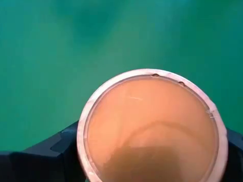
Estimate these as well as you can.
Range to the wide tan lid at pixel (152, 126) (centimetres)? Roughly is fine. 8
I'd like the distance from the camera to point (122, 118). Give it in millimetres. 81
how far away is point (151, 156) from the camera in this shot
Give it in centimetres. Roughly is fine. 8
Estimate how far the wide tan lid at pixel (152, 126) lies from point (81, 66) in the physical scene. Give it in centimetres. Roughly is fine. 26
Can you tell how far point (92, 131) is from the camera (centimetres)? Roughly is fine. 8
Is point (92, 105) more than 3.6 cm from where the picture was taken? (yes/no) Yes.
